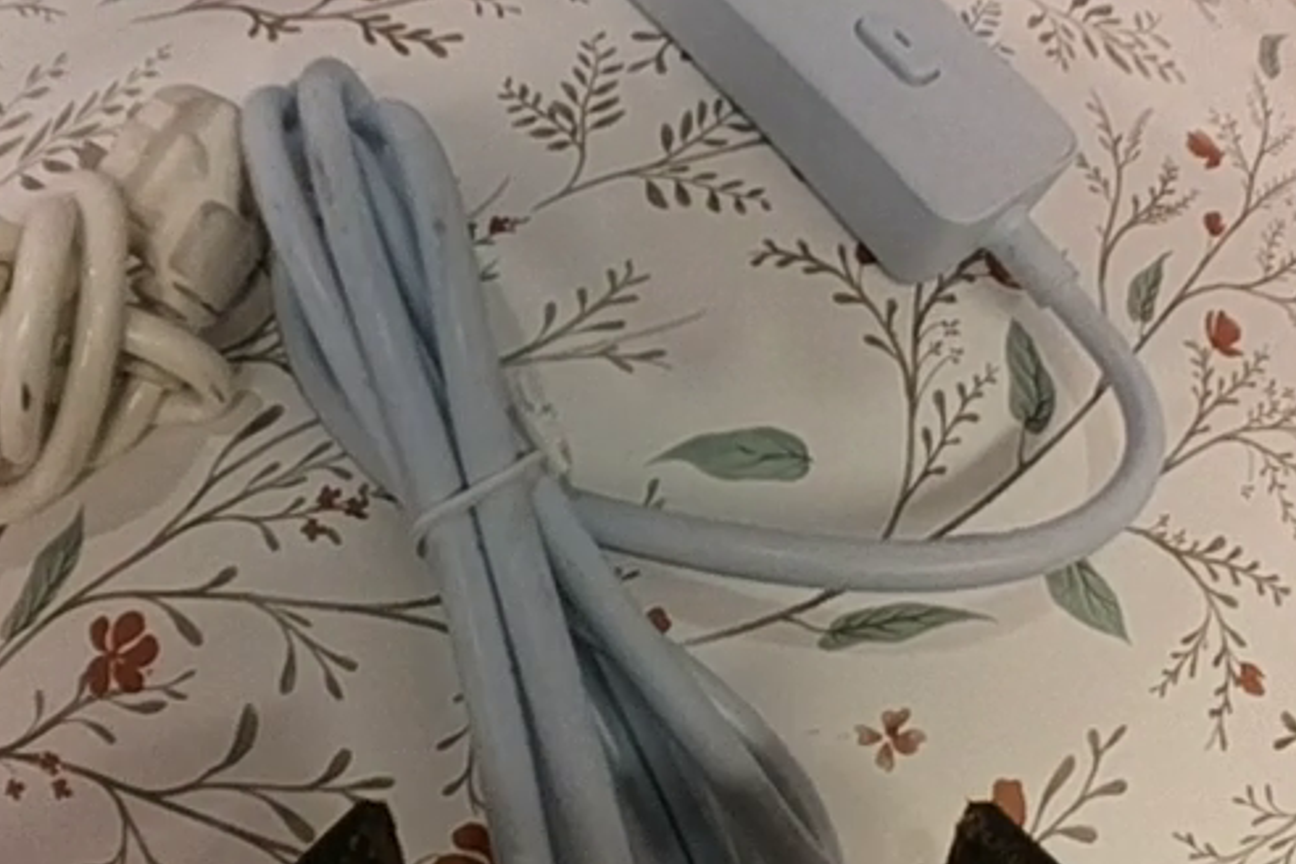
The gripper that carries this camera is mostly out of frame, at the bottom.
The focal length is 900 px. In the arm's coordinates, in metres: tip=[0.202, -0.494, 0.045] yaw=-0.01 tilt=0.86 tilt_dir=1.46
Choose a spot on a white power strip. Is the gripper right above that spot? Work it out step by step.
White power strip: pixel (867, 80)
Where the gripper would land: (652, 840)
Offset right in the picture ≈ 0.037 m
Offset up in the picture ≈ 0.129 m
Picture right, in the arm's axes = (cos(yaw), sin(yaw)) = (cos(-0.01), sin(-0.01)) = (1.000, -0.010)
Picture up, in the arm's axes = (-sin(yaw), cos(yaw)) = (0.010, 1.000)
Move = offset right · picture right + offset up · picture up = 0.037 · (1.000, -0.010) + 0.129 · (0.010, 1.000) = (0.038, 0.129) m
Goal = tip + move = (0.202, -0.494) + (0.038, 0.129) = (0.240, -0.365) m
Length of the move = √(0.038² + 0.129²) = 0.134 m
Lined up (within 0.02 m)? 0.134 ≥ 0.02, so no
